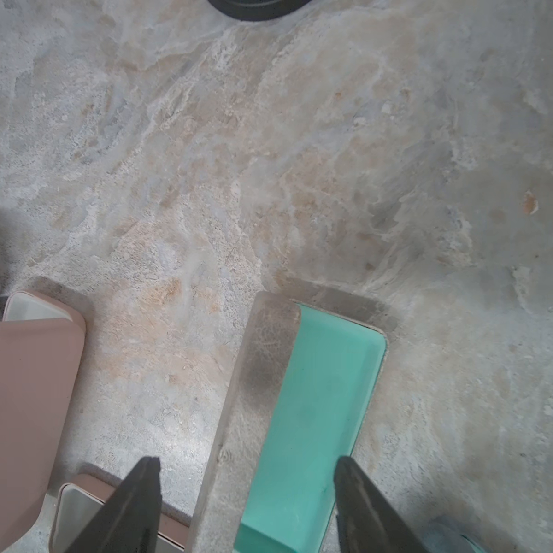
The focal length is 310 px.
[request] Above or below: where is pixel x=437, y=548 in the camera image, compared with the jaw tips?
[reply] Below
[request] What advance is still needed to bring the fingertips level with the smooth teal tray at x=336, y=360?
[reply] 9 cm
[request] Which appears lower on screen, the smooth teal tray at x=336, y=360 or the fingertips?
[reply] The fingertips
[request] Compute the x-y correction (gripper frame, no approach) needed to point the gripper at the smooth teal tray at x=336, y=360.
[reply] Right by 5 cm, down by 3 cm
